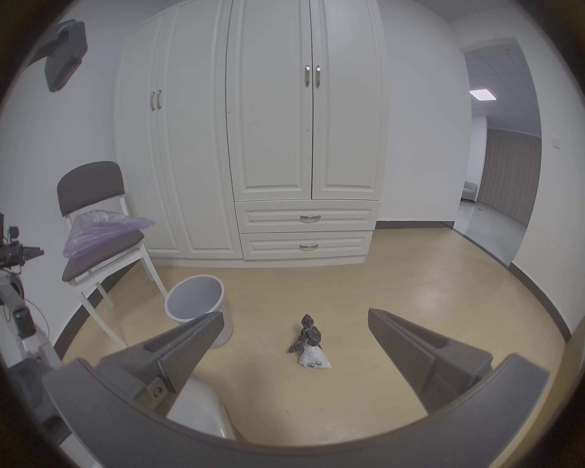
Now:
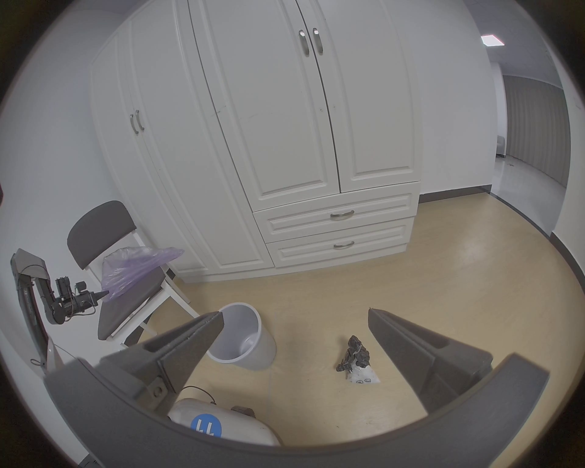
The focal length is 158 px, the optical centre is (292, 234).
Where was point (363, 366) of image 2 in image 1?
[314, 344]
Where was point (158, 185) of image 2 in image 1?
[156, 160]
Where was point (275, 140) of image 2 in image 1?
[267, 145]
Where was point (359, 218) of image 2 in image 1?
[324, 223]
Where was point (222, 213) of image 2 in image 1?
[207, 198]
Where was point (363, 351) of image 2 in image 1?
[314, 329]
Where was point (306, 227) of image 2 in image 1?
[277, 223]
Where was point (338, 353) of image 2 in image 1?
[292, 338]
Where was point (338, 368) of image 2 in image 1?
[290, 350]
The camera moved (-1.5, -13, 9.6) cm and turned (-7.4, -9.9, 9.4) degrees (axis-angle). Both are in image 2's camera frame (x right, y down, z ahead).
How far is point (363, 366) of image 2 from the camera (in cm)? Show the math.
Same point in image 1: (314, 344)
Lens distortion: too large to triangulate
Estimated depth ≈ 37.4 cm
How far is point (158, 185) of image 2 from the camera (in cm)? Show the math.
Same point in image 1: (156, 160)
Lens distortion: too large to triangulate
Estimated depth ≈ 62.2 cm
